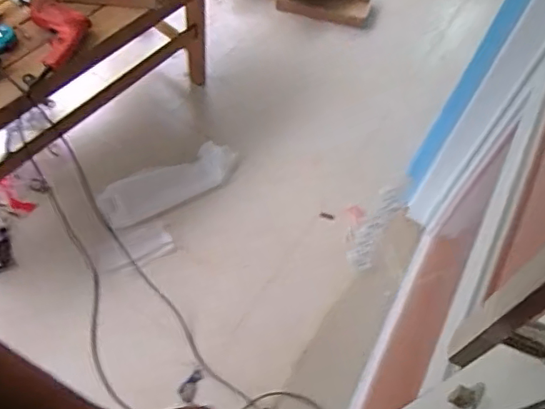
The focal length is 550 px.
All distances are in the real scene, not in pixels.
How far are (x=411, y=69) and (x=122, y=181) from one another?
1094mm

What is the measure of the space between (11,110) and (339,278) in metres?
0.967

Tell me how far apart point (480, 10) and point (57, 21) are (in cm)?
153.4

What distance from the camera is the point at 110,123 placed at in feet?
5.714

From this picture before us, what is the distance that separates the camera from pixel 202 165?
1.712 meters

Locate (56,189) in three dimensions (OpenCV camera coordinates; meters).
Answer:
(-0.650, -0.045, 1.629)

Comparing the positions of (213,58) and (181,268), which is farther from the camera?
(213,58)

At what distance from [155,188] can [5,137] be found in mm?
488

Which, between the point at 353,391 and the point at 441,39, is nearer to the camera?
the point at 353,391

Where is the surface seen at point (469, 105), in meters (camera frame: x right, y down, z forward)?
(0.468, -0.233, 1.371)

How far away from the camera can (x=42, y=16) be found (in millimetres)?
1389

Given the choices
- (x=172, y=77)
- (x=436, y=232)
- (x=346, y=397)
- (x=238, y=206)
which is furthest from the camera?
(x=172, y=77)

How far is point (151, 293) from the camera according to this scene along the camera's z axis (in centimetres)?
153.5

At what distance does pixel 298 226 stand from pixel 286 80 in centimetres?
62.4

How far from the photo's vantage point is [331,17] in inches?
85.16

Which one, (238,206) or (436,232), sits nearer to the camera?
(436,232)

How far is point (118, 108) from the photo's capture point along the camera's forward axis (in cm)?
176.8

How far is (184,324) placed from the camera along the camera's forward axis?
4.945 feet

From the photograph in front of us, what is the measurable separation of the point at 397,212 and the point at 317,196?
245 mm

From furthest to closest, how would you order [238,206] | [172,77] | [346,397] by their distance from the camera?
1. [172,77]
2. [238,206]
3. [346,397]

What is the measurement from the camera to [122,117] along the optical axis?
1.774 meters

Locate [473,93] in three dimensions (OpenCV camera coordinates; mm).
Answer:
(472, -259, 1360)

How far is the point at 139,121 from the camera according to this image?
5.923 feet
